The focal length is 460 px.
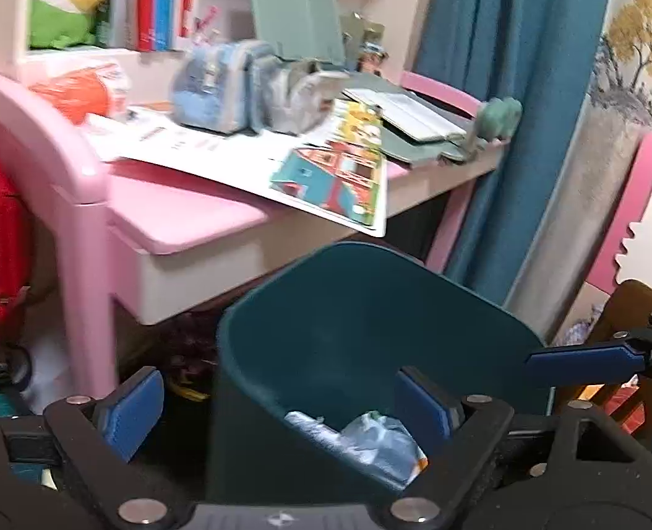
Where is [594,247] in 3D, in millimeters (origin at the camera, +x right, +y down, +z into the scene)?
(726, -45, 1098)

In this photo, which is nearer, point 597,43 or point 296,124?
point 296,124

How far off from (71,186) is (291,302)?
20.8 centimetres

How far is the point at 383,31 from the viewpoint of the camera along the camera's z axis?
49.35 inches

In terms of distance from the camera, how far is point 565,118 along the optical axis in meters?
1.08

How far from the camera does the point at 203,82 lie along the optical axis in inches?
18.71

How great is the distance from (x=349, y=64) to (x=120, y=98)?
0.82 meters

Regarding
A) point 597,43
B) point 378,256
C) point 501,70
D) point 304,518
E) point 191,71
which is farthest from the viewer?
point 501,70

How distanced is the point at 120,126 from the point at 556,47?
1075mm

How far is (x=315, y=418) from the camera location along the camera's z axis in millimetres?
482

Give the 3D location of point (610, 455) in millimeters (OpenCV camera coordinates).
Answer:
(59, 38, 76)

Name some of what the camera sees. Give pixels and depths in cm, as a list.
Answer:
- blue curtain (514,37): 106.8 cm
- pink desk (186,217): 38.6 cm
- teal trash bin (378,322): 44.0 cm

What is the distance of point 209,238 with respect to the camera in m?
0.39

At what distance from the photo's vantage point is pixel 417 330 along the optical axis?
1.403 ft

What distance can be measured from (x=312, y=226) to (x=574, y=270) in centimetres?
92.7

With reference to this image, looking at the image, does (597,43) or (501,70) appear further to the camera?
(501,70)

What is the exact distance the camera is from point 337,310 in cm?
43.1

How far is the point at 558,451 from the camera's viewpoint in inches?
2.95
